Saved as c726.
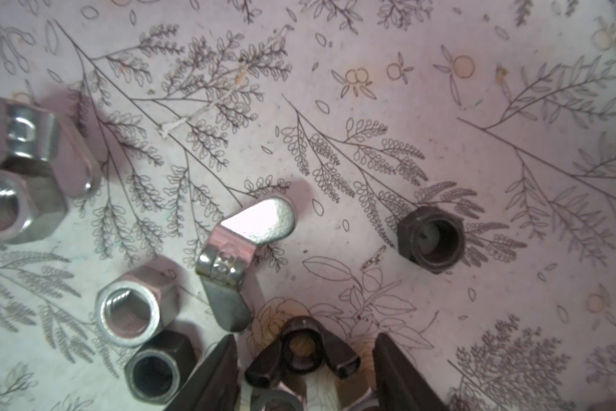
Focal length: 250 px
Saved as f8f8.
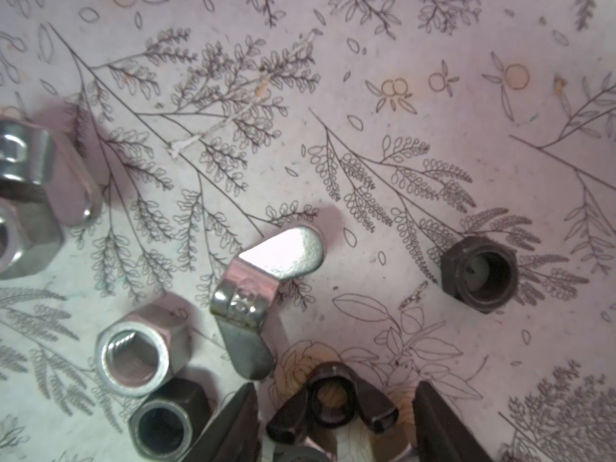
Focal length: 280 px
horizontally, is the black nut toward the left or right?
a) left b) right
a
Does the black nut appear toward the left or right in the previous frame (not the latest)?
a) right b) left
b
